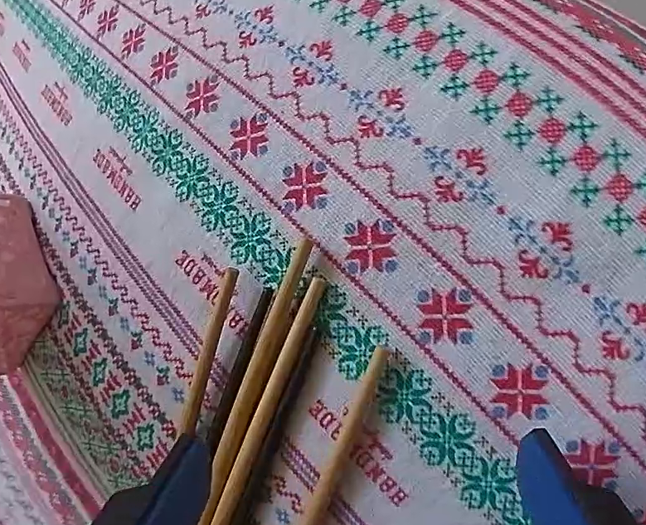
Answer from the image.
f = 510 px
The chopsticks @ (255, 429) appear at a camera distance of 159 millimeters.
Comparing the spot at pixel (568, 4) with the spot at pixel (266, 215), the nearer to the camera is the spot at pixel (568, 4).
The actual distance between the spot at pixel (266, 215) and the chopsticks @ (255, 429) is close to 69 millimeters.
The picture puts the spot at pixel (461, 417) at a depth of 134 millimeters.
